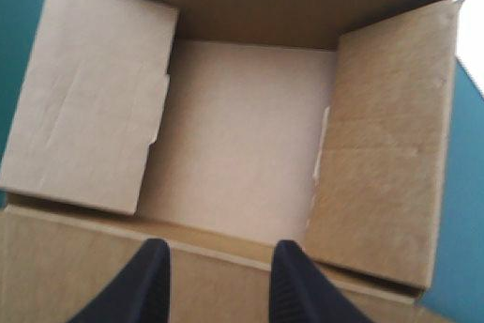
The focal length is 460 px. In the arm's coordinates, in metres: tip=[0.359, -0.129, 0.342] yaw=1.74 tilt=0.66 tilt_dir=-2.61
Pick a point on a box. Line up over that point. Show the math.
Box: pixel (249, 165)
Where the gripper would land: (303, 272)
Gap right in the image ≈ -0.043 m
Gap up in the image ≈ 0.088 m
Image right, in the arm's axes = (cos(yaw), sin(yaw)) = (cos(1.74), sin(1.74)) = (-0.168, 0.986)
Image up, in the arm's axes = (-sin(yaw), cos(yaw)) = (-0.986, -0.168)
Move = gap right × image right + gap up × image up = -0.043 × (-0.168, 0.986) + 0.088 × (-0.986, -0.168) = (-0.080, -0.057) m
New position = tip + move = (0.359, -0.129) + (-0.080, -0.057) = (0.279, -0.186) m
Length of the move = √((-0.080)² + (-0.057)²) = 0.098 m
Already lined up (within 0.02 m)? 0.098 ≥ 0.02, so no
